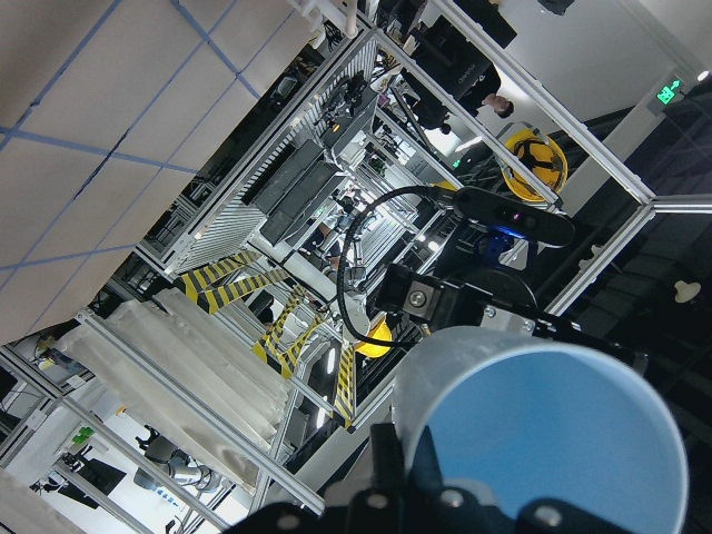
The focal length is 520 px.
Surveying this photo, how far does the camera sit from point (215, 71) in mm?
932

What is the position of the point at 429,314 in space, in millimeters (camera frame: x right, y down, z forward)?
(39, 25, 285)

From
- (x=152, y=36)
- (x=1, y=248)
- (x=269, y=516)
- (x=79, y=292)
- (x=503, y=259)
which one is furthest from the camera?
(x=79, y=292)

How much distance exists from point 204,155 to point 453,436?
115.9 centimetres

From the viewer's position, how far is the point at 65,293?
112.5 centimetres

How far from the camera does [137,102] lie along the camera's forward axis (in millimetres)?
776

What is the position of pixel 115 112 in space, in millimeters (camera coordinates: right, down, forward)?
(-351, -225, 742)

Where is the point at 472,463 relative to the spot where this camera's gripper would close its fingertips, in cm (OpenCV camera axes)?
(3.2, 1.9, 4.3)

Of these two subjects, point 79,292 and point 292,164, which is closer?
point 79,292

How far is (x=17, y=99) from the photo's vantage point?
0.551 metres

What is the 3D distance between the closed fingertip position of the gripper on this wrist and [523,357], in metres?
0.066

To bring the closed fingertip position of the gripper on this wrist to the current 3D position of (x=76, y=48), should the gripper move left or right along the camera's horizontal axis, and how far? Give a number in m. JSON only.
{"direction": "left", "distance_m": 0.326}

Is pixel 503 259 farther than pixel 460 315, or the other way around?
pixel 503 259

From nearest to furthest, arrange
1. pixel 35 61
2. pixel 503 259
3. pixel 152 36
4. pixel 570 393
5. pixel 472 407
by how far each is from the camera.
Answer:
1. pixel 570 393
2. pixel 472 407
3. pixel 503 259
4. pixel 35 61
5. pixel 152 36

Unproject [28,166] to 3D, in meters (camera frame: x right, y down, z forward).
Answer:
(-0.423, -0.132, 0.658)

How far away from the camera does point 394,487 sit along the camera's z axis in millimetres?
120

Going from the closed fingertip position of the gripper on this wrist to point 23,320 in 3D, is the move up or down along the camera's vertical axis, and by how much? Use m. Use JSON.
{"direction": "down", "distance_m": 0.048}

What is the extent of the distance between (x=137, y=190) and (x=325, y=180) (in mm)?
1232

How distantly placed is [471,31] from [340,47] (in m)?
0.621

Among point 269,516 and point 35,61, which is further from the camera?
point 35,61

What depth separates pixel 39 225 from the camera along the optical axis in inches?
31.45

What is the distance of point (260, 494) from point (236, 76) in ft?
4.573

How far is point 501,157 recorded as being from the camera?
72.79 inches

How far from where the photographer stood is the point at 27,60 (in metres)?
0.520

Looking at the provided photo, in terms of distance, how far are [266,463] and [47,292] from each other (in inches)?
30.54

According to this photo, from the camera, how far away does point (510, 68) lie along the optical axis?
4.258ft

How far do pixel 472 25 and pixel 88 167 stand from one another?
91.5cm
